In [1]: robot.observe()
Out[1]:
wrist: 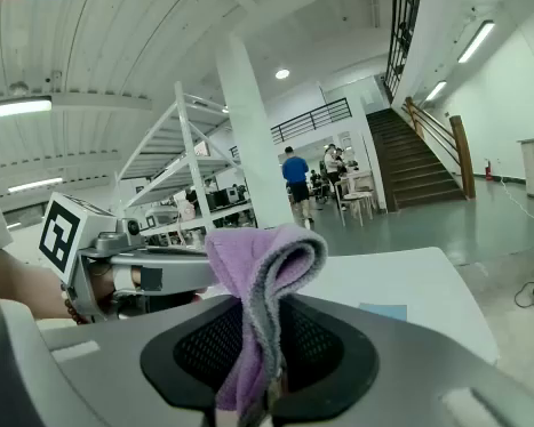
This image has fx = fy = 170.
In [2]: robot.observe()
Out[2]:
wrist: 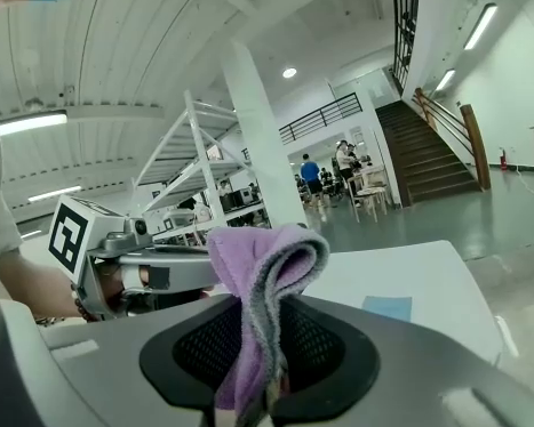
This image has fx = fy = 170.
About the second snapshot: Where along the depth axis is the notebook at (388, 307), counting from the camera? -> The depth of the notebook at (388, 307) is 1.4 feet.
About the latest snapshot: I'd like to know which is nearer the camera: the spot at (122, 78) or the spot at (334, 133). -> Measured from the camera, the closer of the spot at (122, 78) and the spot at (334, 133) is the spot at (122, 78).
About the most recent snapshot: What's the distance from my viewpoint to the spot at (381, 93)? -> The distance from the camera to the spot at (381, 93) comes out to 16.9 feet.
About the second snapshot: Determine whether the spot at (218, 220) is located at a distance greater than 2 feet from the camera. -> Yes
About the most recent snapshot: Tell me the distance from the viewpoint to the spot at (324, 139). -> The range from the camera to the spot at (324, 139) is 19.5 feet.
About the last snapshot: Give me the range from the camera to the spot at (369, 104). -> The camera is separated from the spot at (369, 104) by 7.5 feet.
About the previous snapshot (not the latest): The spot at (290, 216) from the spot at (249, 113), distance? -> The direct distance between the spot at (290, 216) and the spot at (249, 113) works out to 3.0 feet.
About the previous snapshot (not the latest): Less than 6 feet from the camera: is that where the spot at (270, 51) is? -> No
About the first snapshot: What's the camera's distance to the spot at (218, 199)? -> Relative to the camera, the spot at (218, 199) sits at a depth of 16.8 feet.
